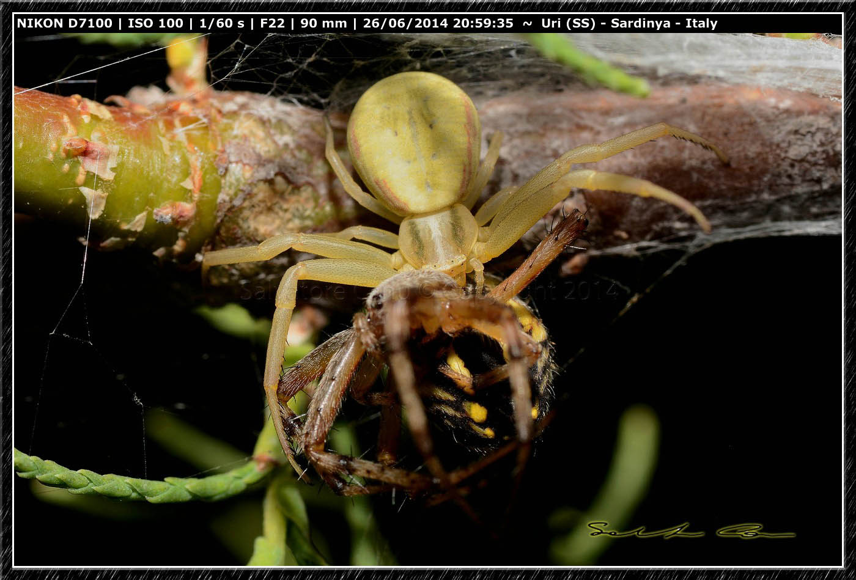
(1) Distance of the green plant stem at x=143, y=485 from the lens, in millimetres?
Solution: Roughly 26 millimetres
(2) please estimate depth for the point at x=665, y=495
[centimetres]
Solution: Roughly 3.9 centimetres
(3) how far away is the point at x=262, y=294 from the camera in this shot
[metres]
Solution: Roughly 0.036 metres
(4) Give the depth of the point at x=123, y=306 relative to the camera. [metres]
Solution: Roughly 0.035 metres
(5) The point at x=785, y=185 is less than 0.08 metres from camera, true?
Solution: Yes
